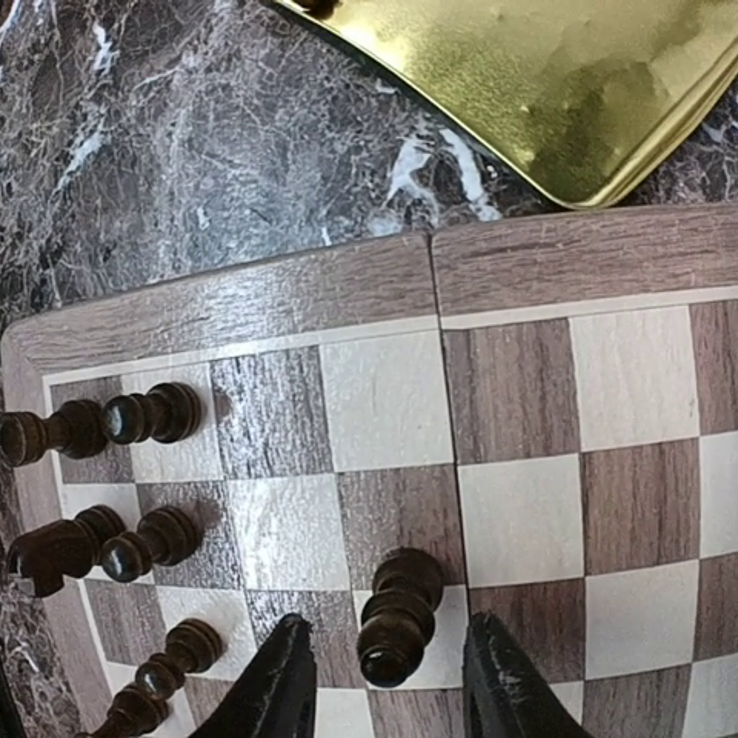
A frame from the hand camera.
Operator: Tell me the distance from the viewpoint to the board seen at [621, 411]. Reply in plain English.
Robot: About 111 millimetres from the camera.
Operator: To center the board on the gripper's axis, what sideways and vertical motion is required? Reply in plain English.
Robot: Roughly 52 millimetres right and 31 millimetres up.
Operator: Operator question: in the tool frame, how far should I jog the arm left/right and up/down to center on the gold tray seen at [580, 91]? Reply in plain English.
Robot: To line the gripper up with the gold tray seen at [580, 91] in its own frame, it should move 56 millimetres right and 104 millimetres up.
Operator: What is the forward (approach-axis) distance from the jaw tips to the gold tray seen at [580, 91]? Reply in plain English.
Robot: It's 94 millimetres.
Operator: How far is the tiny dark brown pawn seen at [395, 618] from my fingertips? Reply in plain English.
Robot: The fingertips are 9 millimetres from the tiny dark brown pawn seen at [395, 618].
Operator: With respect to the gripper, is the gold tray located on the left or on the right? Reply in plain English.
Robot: Right, as far as I can tell.
